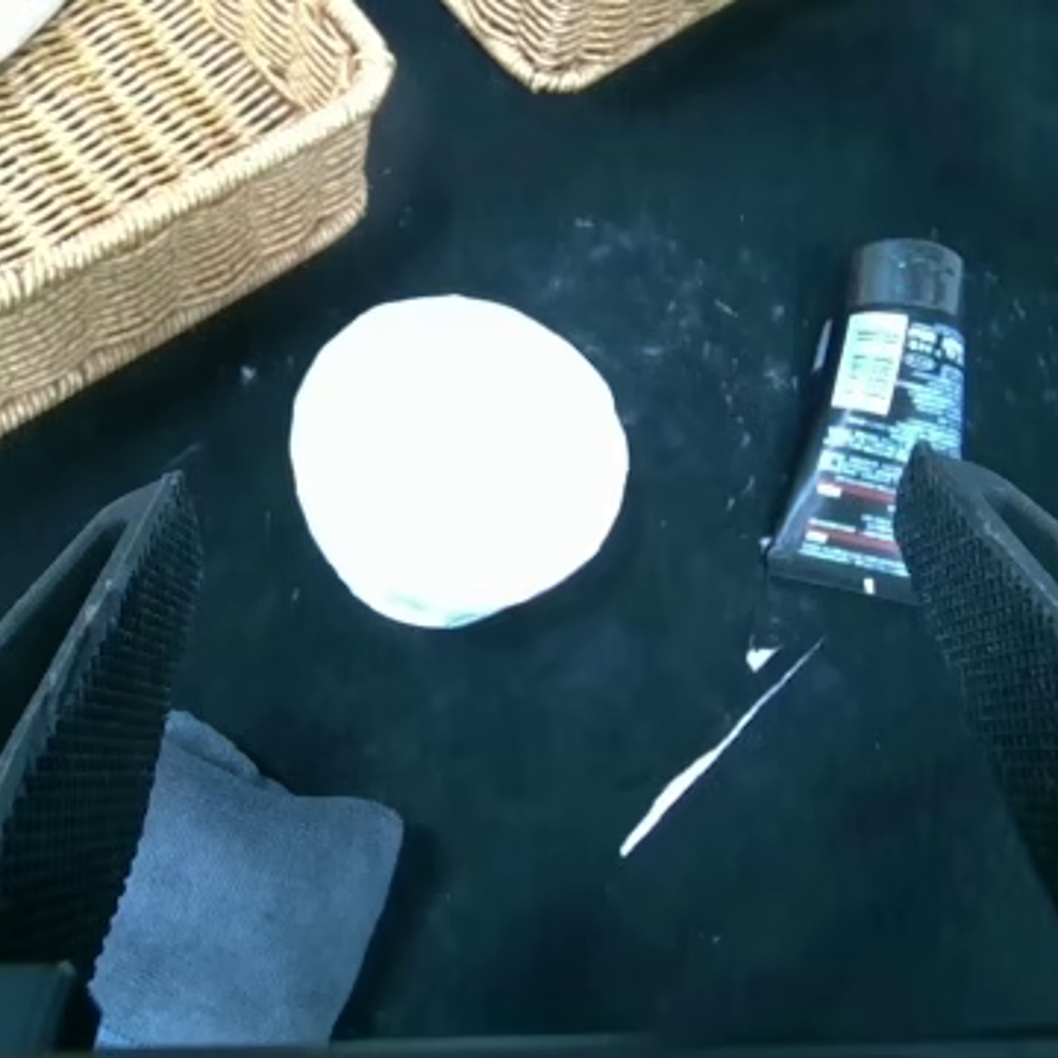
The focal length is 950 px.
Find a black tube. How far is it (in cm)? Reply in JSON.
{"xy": [894, 339], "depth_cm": 33.5}
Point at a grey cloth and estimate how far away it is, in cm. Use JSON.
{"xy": [263, 868], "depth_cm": 23.4}
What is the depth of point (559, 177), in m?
0.381
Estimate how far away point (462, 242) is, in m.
0.361
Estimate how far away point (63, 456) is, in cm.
30.4
